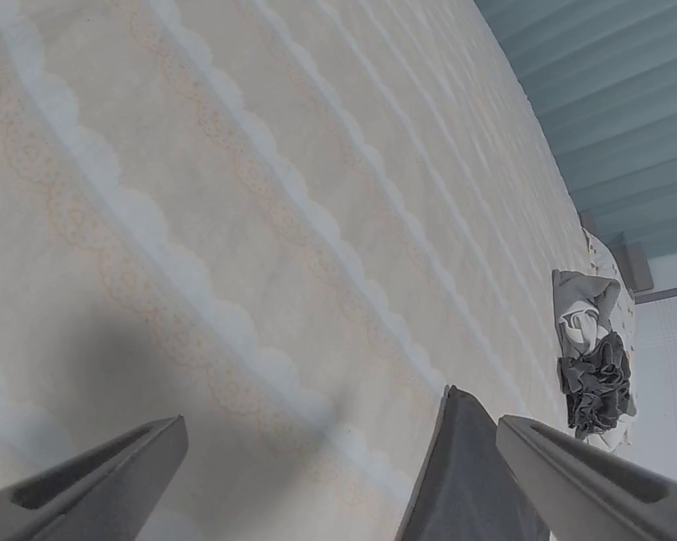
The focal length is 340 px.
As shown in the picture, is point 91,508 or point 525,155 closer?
point 91,508

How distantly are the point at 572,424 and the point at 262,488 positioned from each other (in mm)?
607

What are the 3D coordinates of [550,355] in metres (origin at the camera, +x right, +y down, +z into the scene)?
(0.323, 0.132, 0.461)

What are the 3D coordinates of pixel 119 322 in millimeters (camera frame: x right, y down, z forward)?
(-75, 18, 104)

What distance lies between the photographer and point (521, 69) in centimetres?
120.6

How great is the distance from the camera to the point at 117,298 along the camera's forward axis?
0.344 ft

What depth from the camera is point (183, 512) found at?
0.332 ft

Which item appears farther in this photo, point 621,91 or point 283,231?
point 621,91

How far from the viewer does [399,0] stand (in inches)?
14.16

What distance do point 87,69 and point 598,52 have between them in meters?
1.665

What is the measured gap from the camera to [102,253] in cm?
10.4

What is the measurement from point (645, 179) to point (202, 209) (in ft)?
6.152

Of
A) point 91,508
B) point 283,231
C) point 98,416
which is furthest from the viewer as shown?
point 283,231

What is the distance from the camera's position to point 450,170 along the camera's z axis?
322mm

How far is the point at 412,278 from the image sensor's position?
0.232m

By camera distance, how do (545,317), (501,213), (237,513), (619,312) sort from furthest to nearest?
(619,312) > (545,317) > (501,213) > (237,513)

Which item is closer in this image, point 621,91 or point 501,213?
point 501,213

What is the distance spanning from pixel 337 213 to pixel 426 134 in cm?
16.9

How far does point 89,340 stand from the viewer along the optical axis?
3.75 inches

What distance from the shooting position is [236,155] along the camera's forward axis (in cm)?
15.2

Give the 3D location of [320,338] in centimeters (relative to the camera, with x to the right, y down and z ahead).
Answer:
(-0.9, 3.3, 16.5)

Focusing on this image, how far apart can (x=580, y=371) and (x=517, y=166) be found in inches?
14.70

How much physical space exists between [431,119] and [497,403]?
288 mm
